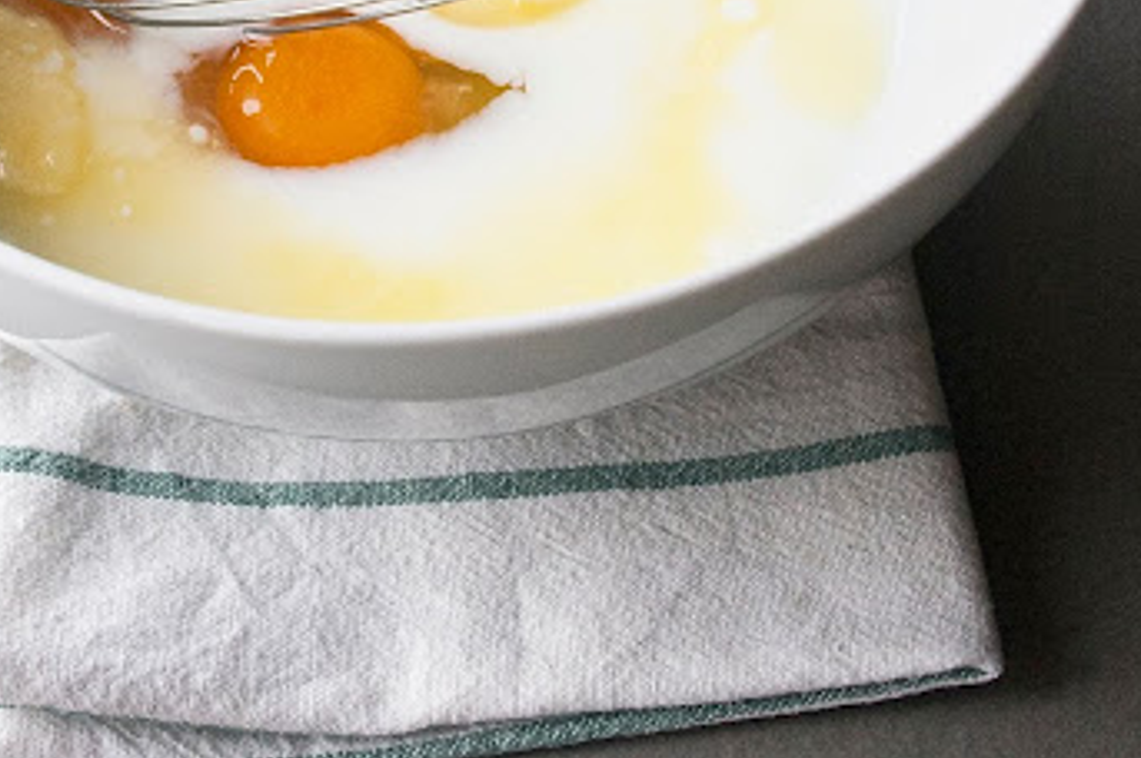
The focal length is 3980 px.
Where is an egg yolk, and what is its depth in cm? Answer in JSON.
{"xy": [321, 98], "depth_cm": 75.2}
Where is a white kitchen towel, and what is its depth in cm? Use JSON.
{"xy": [454, 563], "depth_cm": 72.6}
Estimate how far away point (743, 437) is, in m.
0.74
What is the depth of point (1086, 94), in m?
0.82
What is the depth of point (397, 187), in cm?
74.9
